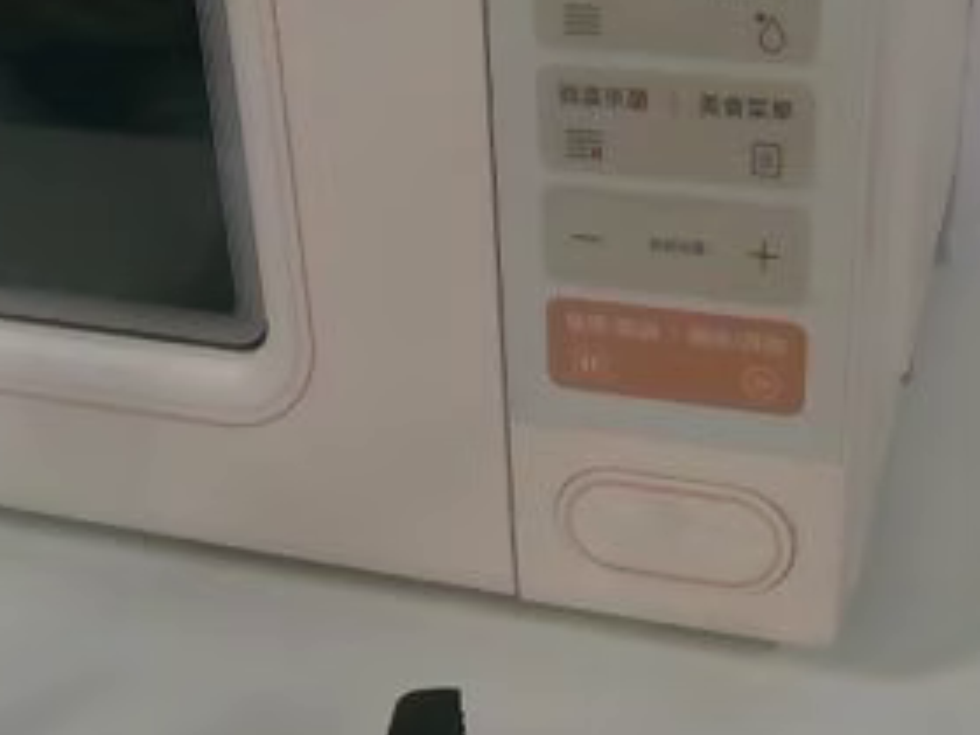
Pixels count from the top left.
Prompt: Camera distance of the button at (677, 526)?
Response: 0.324 m

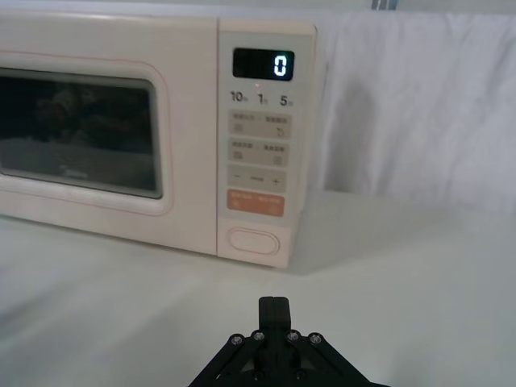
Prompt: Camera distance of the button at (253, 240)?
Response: 0.340 m

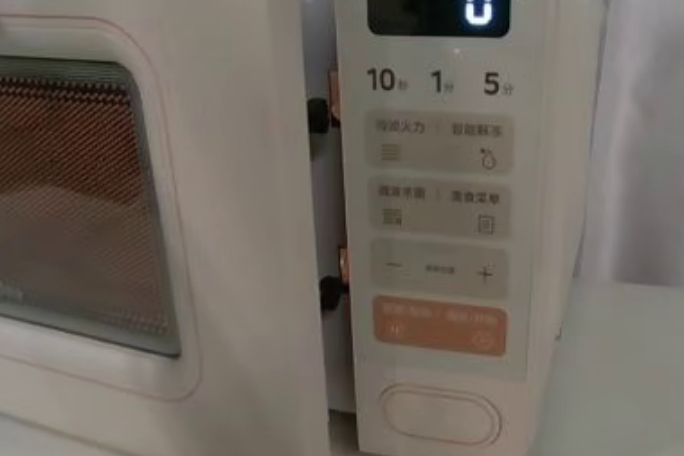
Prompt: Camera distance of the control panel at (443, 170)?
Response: 0.276 m

